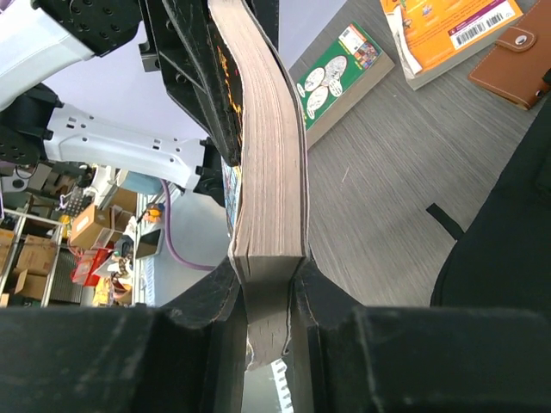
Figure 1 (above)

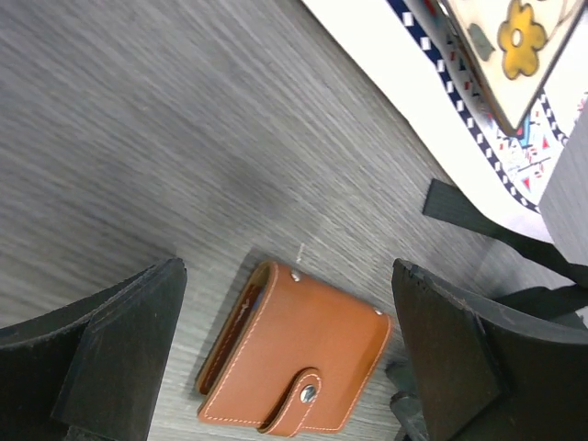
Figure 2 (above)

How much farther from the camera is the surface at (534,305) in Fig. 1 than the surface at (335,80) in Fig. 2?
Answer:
7.5 cm.
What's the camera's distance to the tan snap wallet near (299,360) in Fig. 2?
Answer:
18.4 cm.
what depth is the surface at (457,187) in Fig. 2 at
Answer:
25.5 cm.
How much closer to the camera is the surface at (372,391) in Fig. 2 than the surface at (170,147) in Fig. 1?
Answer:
21.3 cm.
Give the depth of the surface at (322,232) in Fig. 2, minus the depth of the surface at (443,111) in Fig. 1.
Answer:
-20.2 cm.
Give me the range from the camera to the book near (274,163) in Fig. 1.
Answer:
10.0 cm.
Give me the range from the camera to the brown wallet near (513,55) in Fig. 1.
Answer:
34.2 cm.
